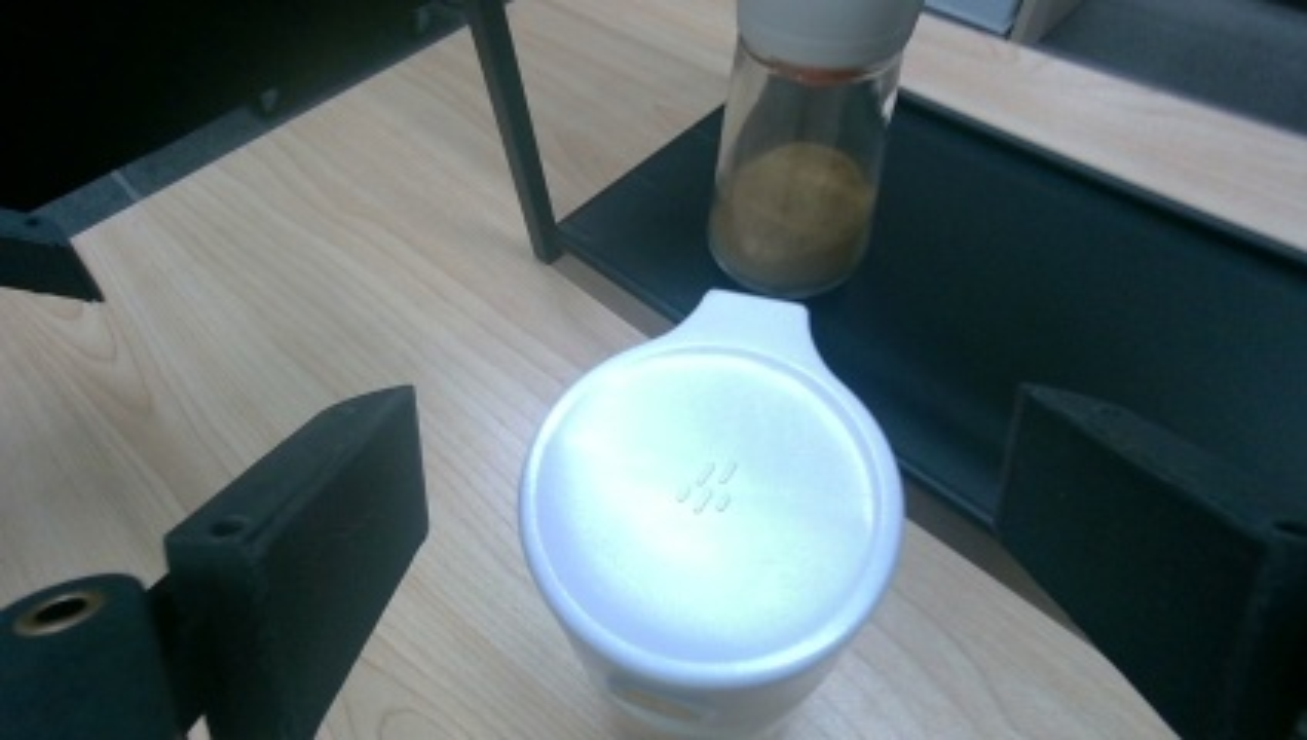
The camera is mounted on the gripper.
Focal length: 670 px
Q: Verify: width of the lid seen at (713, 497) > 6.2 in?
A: nope
